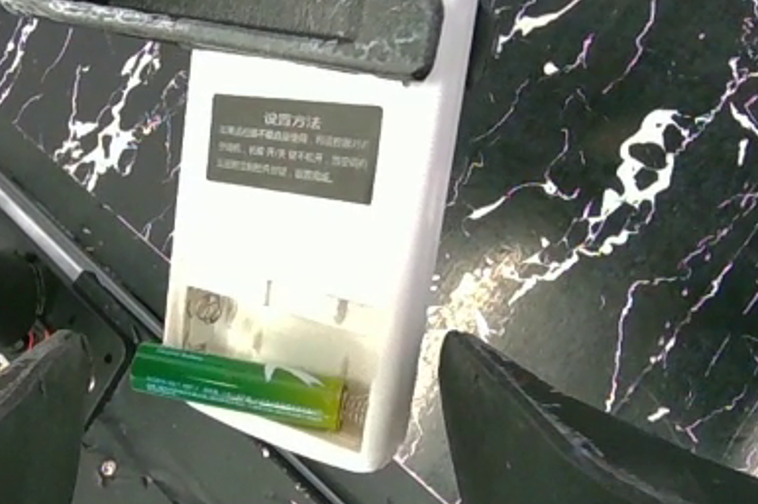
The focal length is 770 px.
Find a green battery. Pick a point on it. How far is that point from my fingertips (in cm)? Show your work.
Where the fingertips would meet: pixel (267, 355), depth: about 14.9 cm
Green battery: pixel (240, 381), depth: about 14.7 cm
Ahead = object depth - fingertip depth = 14.7 - 14.9 = -0.2 cm
Right of the fingertips: about -0.5 cm
Down from the fingertips: about 0.5 cm
Straight-line distance = sqrt(ahead^2 + right^2 + down^2) = sqrt((-0.2)^2 + (-0.5)^2 + 0.5^2) = 0.7 cm
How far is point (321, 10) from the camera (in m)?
0.125
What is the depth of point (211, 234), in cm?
15.4
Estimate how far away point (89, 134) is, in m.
0.516
